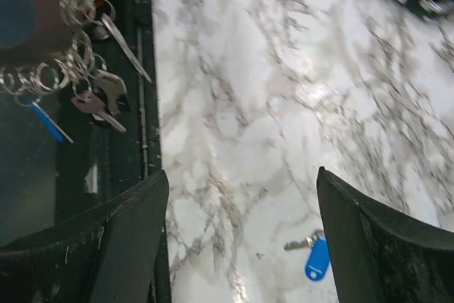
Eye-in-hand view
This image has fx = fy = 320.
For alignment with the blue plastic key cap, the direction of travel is right.
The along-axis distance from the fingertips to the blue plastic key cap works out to 3.1 centimetres.
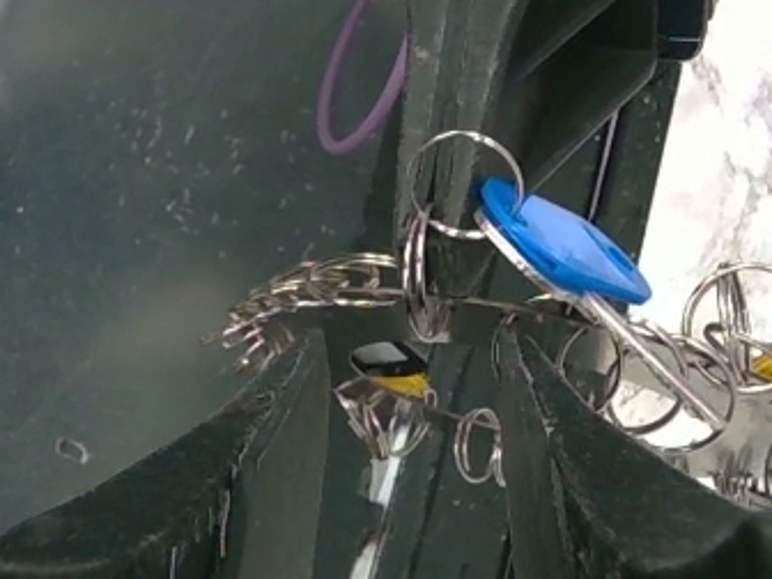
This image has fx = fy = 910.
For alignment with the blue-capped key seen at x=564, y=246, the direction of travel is right.
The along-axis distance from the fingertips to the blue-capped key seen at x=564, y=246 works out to 1.2 centimetres.
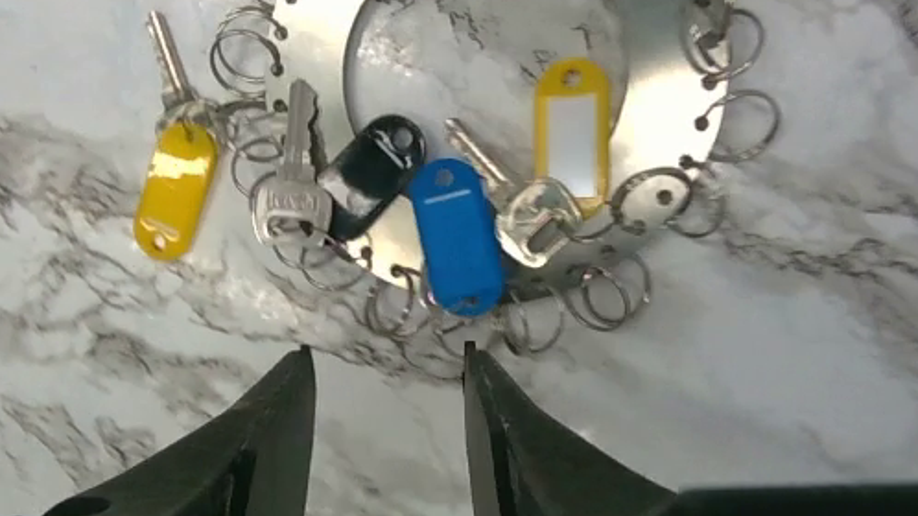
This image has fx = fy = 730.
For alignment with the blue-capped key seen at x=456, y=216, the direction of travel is right.
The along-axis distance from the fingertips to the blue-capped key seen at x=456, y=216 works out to 7.2 centimetres.
